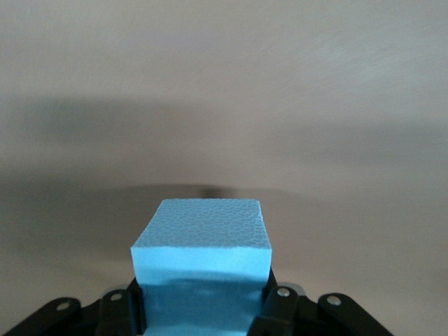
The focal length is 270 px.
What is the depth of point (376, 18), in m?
0.173
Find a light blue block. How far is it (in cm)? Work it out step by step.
Position in the image: (201, 253)
Opposite edges: (134, 267), (269, 267)
Size in pixels = 269 − 134 = 135 px
Physical size ≈ 5.8 cm
Depth = focal length × physical size ÷ size in pixels = 270 × 5.8 ÷ 135 = 11.6 cm
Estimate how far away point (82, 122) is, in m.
0.193
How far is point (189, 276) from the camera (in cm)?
11.8
